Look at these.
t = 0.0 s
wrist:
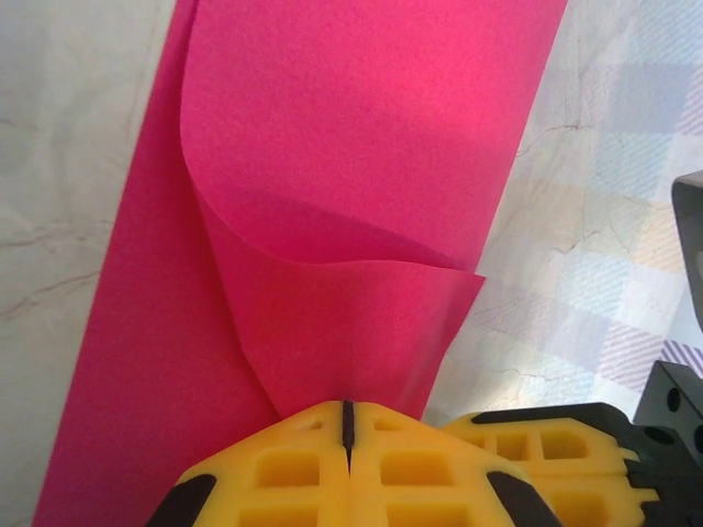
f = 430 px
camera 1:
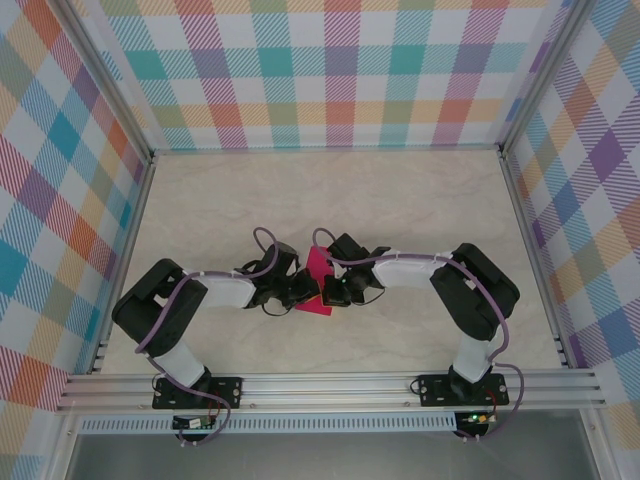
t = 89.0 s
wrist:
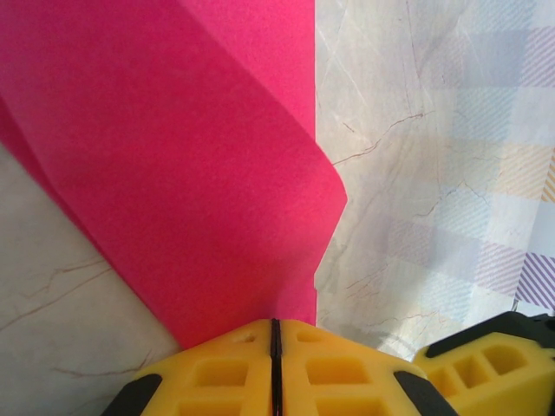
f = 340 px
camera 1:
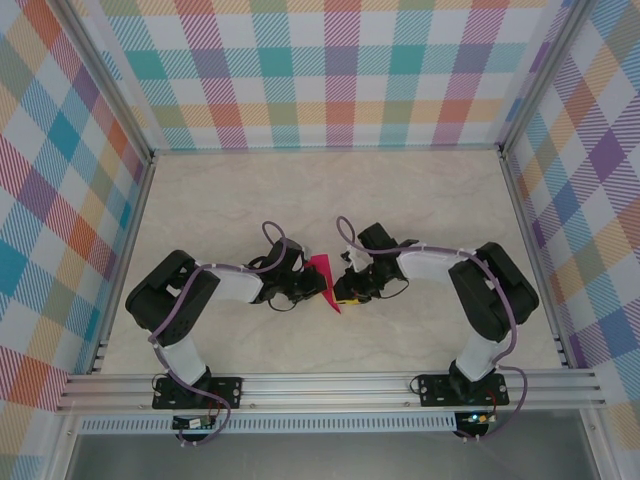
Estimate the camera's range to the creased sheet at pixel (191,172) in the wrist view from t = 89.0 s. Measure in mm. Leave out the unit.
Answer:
63
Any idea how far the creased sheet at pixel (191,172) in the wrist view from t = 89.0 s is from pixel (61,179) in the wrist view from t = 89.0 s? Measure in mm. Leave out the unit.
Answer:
21
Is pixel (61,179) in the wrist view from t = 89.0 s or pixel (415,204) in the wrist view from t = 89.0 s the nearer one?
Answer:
pixel (61,179) in the wrist view from t = 89.0 s
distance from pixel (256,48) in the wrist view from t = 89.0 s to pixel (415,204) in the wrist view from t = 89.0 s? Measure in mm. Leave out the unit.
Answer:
113
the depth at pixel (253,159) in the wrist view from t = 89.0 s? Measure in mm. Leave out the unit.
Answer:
73
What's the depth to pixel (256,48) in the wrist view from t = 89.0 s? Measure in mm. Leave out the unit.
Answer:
69
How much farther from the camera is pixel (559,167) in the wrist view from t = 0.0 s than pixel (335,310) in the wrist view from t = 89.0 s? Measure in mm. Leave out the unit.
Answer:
27
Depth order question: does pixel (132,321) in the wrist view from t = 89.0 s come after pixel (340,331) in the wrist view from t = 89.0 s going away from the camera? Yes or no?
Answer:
No.
